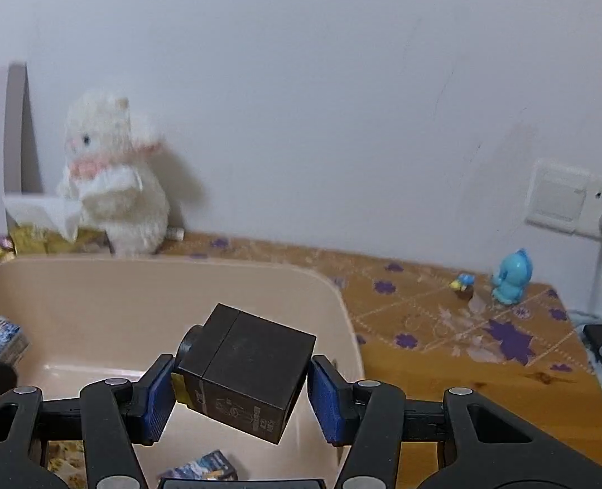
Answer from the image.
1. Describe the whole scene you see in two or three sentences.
My gripper is holding a dark box over a cream-colored basin with a few small patterned items in it. The basin sits on a wooden table with a flower-patterned covering, against a pale wall with a white switch or socket plate. A fluffy white plush toy stands at the left, and a small blue figurine and another tiny colorful figure are at the right.
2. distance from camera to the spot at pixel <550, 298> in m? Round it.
0.50 metres
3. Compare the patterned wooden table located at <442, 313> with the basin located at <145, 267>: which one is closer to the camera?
the basin
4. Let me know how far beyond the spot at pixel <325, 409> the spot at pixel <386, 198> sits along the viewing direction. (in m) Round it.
0.43 metres
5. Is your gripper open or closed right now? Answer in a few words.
Partly open, around an object.
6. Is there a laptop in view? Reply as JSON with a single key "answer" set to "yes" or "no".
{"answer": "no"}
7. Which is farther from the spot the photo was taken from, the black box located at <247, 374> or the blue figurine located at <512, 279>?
the blue figurine
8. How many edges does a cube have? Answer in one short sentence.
A cube has twelve edges.
